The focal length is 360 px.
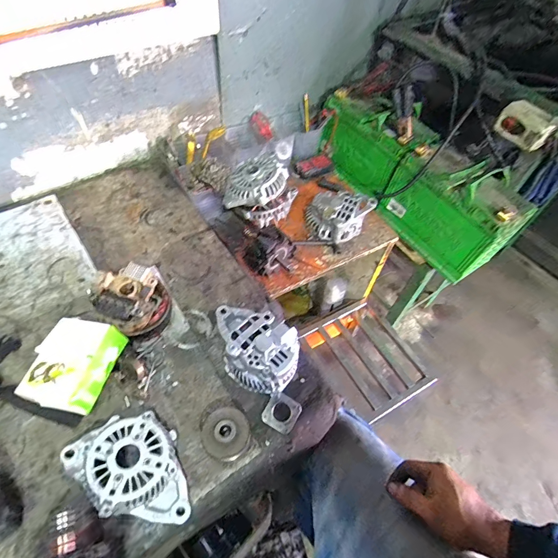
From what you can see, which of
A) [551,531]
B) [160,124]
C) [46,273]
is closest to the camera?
[551,531]

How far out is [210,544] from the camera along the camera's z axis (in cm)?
53.2

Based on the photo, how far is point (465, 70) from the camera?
849 millimetres

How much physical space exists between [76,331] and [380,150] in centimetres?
82.8

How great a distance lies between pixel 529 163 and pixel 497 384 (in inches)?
28.21

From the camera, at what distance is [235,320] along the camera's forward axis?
59.6 centimetres

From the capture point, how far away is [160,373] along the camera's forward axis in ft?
1.887

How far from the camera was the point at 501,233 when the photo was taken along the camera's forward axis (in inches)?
31.24

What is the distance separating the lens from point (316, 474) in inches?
21.74

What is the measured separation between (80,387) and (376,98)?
3.530 feet

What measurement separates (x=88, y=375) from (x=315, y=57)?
3.095ft

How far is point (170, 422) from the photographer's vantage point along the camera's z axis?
0.534m

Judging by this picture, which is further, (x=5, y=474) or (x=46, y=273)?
(x=46, y=273)

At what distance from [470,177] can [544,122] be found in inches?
7.03

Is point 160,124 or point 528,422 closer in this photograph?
point 160,124

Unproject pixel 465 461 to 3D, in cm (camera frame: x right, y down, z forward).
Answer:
(55.6, 54.4, 106.2)

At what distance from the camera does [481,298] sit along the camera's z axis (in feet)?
4.580

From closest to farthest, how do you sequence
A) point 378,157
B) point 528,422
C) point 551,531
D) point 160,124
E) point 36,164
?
point 551,531
point 36,164
point 160,124
point 378,157
point 528,422

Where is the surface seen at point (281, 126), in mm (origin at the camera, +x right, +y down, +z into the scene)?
(7, -432, 1013)

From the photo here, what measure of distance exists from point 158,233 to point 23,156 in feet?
1.048

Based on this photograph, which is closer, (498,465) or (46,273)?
(46,273)

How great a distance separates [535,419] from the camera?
1.107m

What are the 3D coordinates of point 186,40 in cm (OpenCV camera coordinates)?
(-20.0, -51.6, 76.9)
